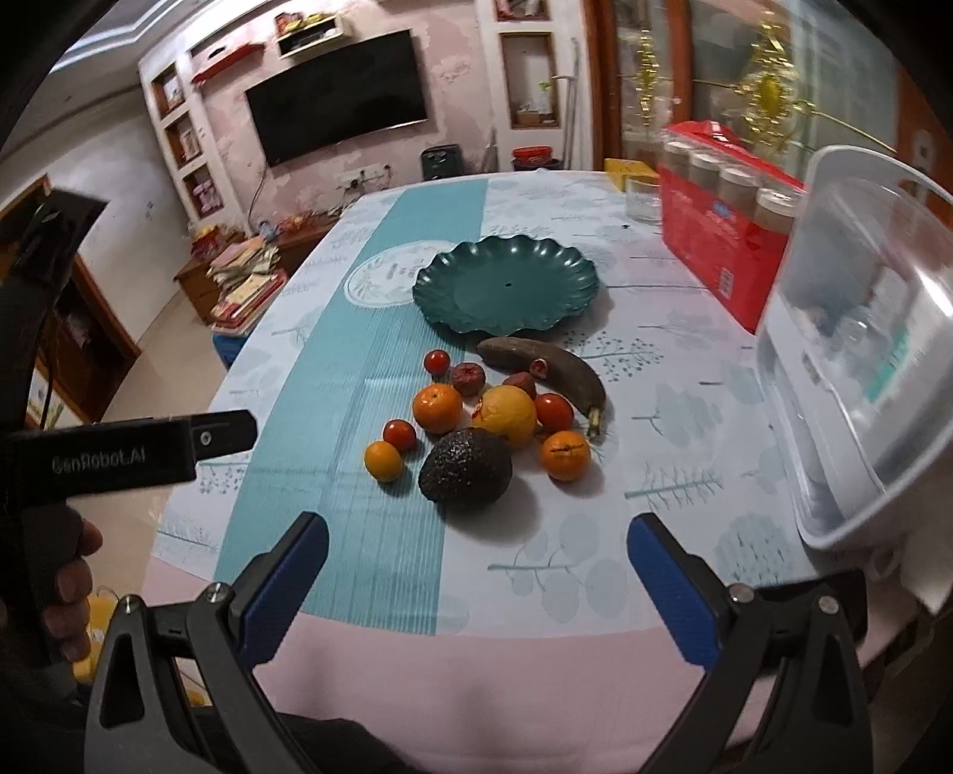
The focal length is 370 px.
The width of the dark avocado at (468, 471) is 6 cm.
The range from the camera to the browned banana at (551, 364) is 34 cm.
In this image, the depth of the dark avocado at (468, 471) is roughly 25 cm.
